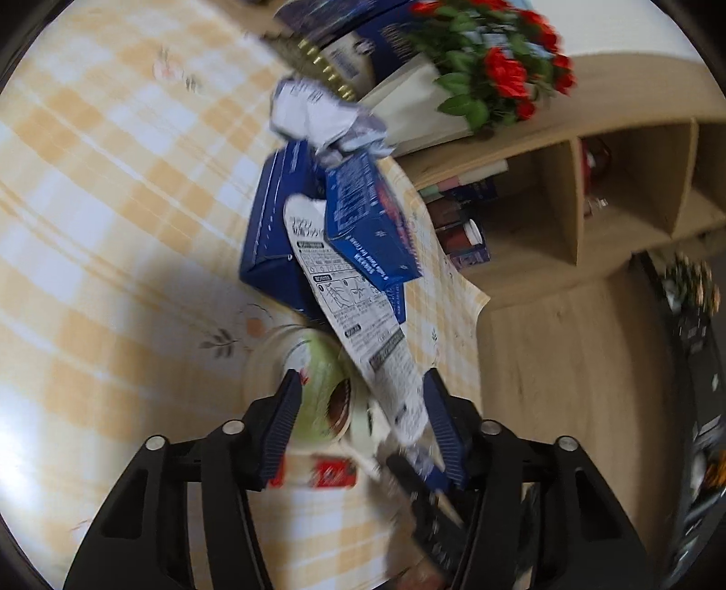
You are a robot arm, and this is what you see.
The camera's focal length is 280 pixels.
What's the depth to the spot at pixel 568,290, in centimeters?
68.5
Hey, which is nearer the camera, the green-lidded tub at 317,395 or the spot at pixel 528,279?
green-lidded tub at 317,395
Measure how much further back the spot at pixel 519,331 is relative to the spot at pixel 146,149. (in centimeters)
62.9
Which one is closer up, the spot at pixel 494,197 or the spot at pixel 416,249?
spot at pixel 416,249
